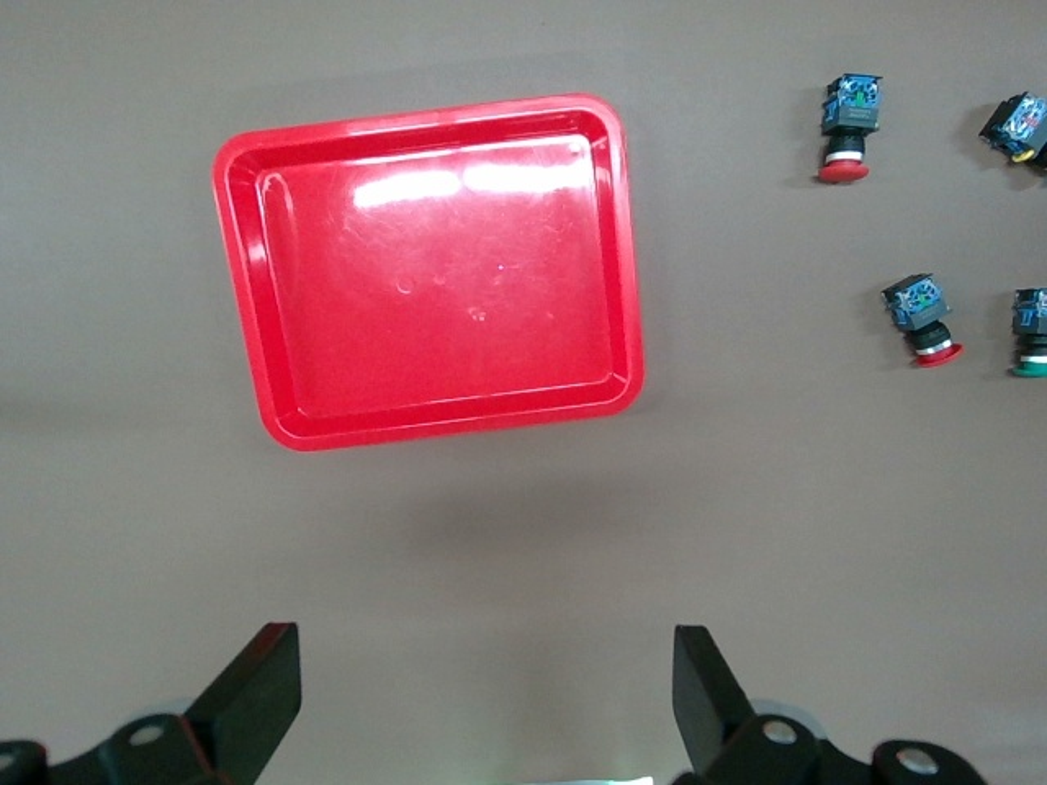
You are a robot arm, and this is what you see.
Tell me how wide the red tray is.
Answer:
33.1 cm
